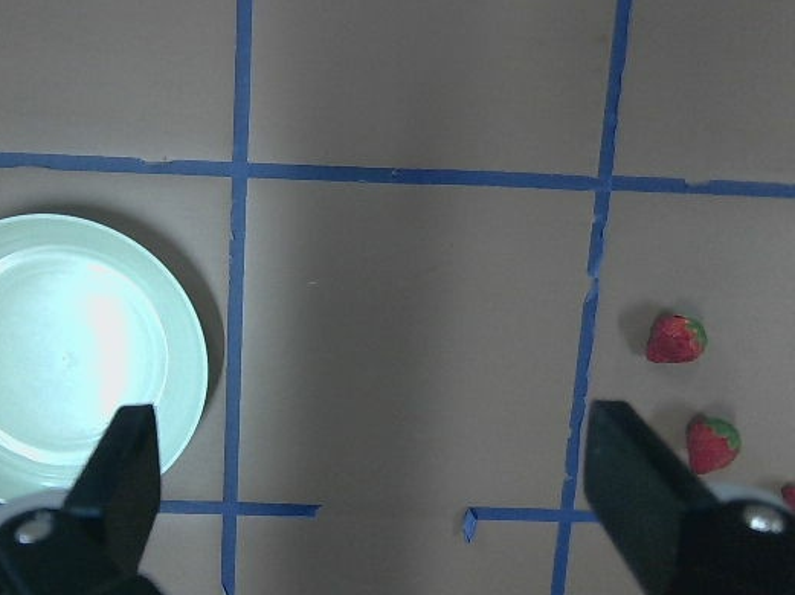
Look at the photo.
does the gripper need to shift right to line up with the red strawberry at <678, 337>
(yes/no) Yes
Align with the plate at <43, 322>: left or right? Left
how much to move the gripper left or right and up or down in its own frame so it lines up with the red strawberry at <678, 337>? Right by 21.3 centimetres and down by 7.8 centimetres
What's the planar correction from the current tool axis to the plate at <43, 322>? Left by 19.8 centimetres and down by 7.1 centimetres
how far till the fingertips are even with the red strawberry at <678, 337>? Roughly 29.3 centimetres
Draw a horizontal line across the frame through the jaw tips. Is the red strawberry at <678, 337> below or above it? Above
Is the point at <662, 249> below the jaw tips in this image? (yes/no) No
